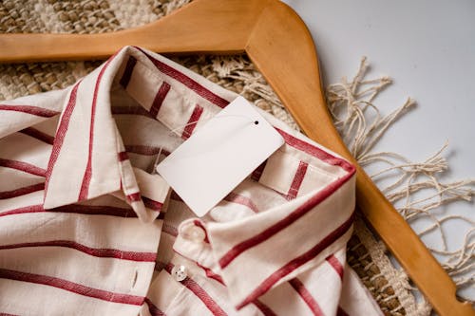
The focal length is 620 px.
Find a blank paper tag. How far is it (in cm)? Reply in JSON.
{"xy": [219, 156], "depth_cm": 44.2}
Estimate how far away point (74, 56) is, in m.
0.47
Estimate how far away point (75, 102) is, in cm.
44.1
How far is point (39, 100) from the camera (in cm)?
45.1
